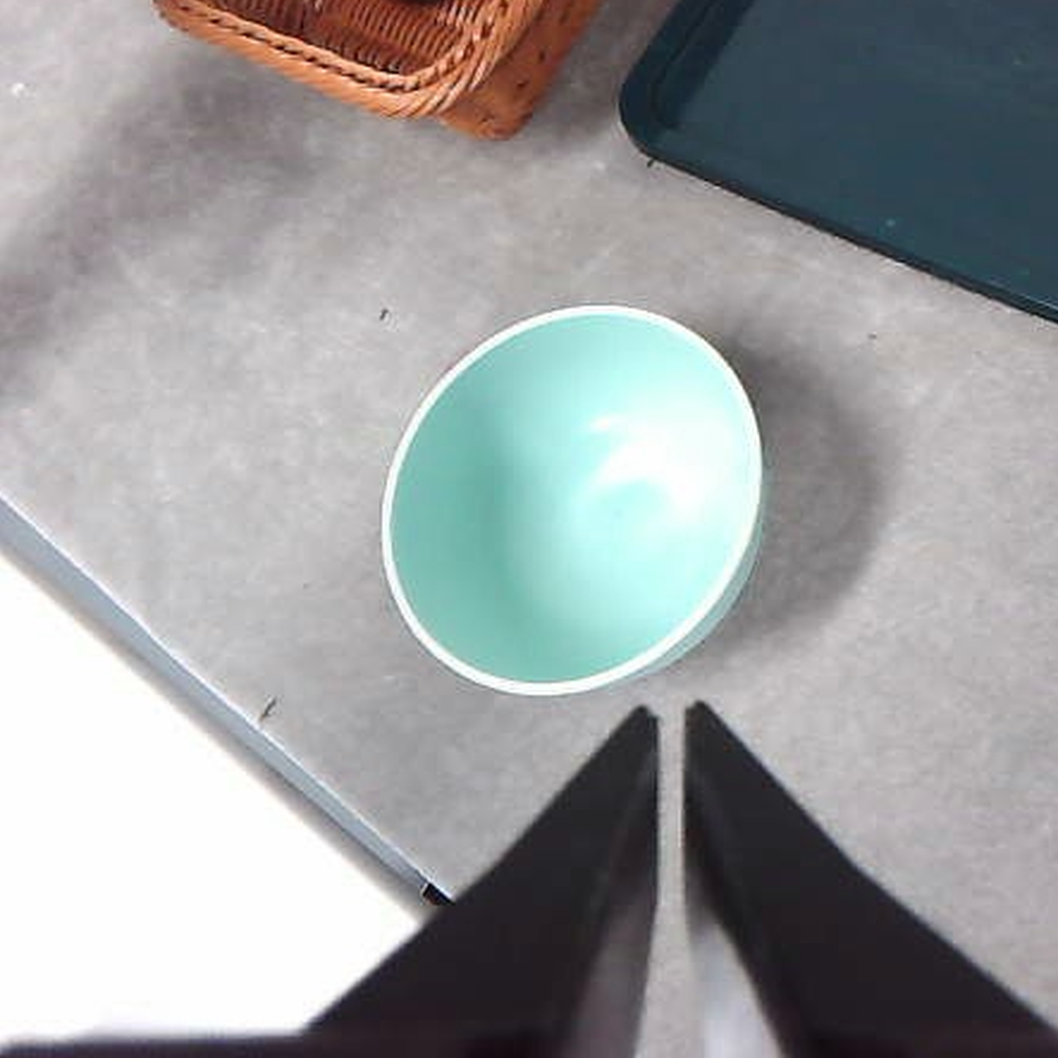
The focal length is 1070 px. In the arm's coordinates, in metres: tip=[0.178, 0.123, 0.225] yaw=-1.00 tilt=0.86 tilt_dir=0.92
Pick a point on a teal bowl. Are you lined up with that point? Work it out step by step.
Teal bowl: pixel (576, 497)
Going straight down, the gripper lands at: (934, 878)
Error right in the picture: about -0.105 m
Error up in the picture: about 0.121 m
Picture right, in the arm's axes = (cos(yaw), sin(yaw)) = (cos(-1.00), sin(-1.00)) = (0.540, -0.841)
Picture up, in the arm's axes = (-sin(yaw), cos(yaw)) = (0.841, 0.540)
Move = error right * picture right + error up * picture up = -0.105 * (0.540, -0.841) + 0.121 * (0.841, 0.540) = (0.045, 0.154) m
Target = tip + move = (0.178, 0.123) + (0.045, 0.154) = (0.223, 0.277) m
Distance to move = sqrt(0.045^2 + 0.154^2) = 0.160 m
Lined up (within 0.02 m)? 0.160 >= 0.02, so no
